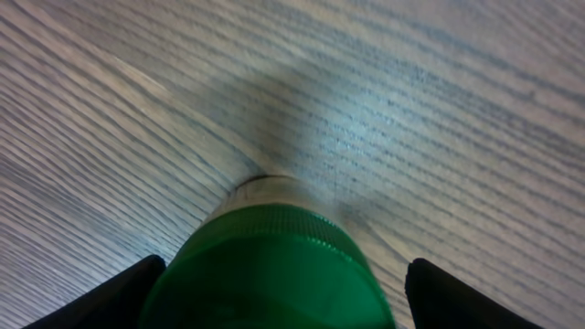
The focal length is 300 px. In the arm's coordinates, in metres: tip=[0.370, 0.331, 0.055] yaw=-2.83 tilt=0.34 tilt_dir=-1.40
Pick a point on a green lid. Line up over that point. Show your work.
Green lid: at (269, 270)
Spot straight below the gripper: (289, 272)
Offset right in the image ≈ -0.006 m
Offset up in the image ≈ 0.012 m
Image right, in the arm's axes = (cos(yaw), sin(yaw)) = (cos(-2.83), sin(-2.83)) = (-0.952, -0.307)
Image up, in the arm's axes = (-sin(yaw), cos(yaw)) = (0.307, -0.952)
Move = offset right × image right + offset up × image up = -0.006 × (-0.952, -0.307) + 0.012 × (0.307, -0.952) = (0.009, -0.010) m
New position = tip + move = (0.370, 0.331) + (0.009, -0.010) = (0.379, 0.321) m
Distance to move = √(0.009² + (-0.010)²) = 0.013 m
Lined up before moving (within 0.02 m)? 0.013 < 0.02, so yes
